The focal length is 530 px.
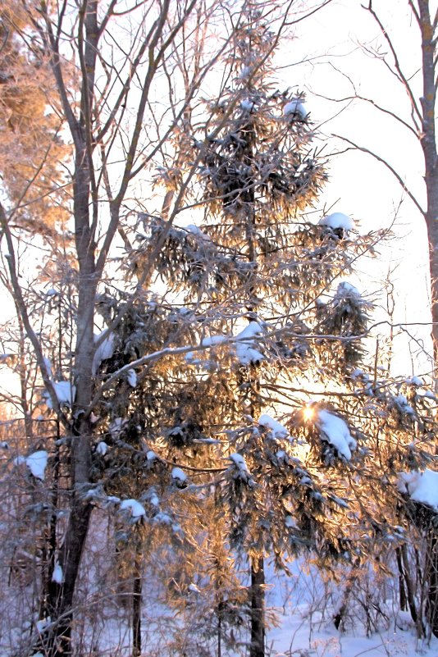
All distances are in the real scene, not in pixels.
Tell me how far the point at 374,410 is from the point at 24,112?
4.89 metres

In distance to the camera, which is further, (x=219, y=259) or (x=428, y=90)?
(x=428, y=90)

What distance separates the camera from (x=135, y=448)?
5.57 meters

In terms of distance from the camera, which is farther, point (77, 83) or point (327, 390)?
point (327, 390)

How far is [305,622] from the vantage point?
8.44 m

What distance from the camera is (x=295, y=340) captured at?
19.0ft

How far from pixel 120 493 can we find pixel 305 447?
1.91 m

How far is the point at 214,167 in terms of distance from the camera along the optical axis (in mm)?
6262

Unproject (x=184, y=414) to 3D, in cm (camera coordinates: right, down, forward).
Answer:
(-36, 90, 552)

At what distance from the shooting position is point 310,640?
7.08 m

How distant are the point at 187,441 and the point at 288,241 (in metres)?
2.66

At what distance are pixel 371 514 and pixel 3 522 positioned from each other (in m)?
3.63

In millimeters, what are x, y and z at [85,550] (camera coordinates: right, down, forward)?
(-1732, 2889, 6891)

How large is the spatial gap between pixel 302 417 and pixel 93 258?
2640 millimetres

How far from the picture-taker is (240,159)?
250 inches

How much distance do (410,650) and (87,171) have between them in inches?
270

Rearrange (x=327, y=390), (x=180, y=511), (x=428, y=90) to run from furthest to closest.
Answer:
(x=428, y=90) → (x=327, y=390) → (x=180, y=511)

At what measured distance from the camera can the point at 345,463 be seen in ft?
16.5

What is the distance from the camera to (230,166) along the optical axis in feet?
20.6

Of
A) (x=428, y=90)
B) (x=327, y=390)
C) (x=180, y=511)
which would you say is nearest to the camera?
(x=180, y=511)

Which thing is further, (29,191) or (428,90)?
(428,90)

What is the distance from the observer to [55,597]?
482cm

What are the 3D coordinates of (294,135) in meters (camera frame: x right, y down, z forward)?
(0.85, -2.20, 6.04)
